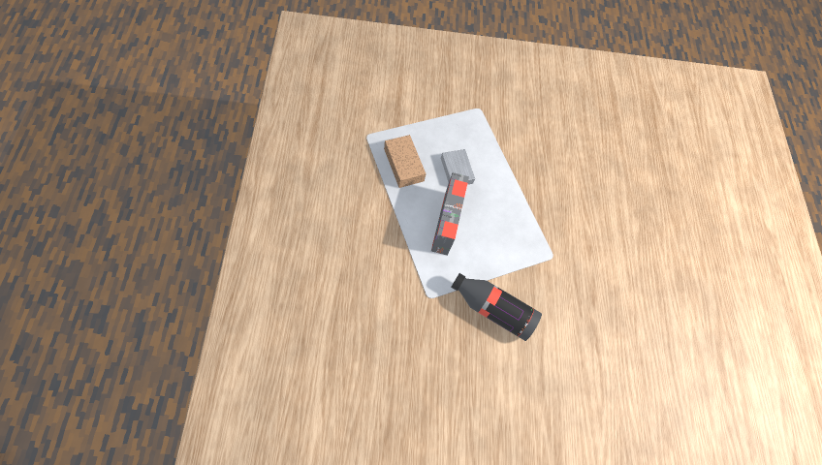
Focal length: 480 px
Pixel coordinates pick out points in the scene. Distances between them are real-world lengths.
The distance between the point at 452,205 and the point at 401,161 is 15.3 centimetres.
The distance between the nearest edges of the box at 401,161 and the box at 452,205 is 4.8 centimetres.
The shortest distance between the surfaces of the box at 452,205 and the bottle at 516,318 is 4.6 centimetres.
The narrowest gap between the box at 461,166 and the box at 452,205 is 1.3 centimetres.
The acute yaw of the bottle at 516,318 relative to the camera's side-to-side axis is 31 degrees.
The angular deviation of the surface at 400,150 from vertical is 90 degrees.
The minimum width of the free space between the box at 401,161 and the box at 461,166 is 4.7 centimetres.
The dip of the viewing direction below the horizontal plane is 66 degrees.
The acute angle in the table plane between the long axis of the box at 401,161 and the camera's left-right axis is 70 degrees.
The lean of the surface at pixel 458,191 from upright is 90 degrees.
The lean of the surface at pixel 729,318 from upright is 90 degrees.
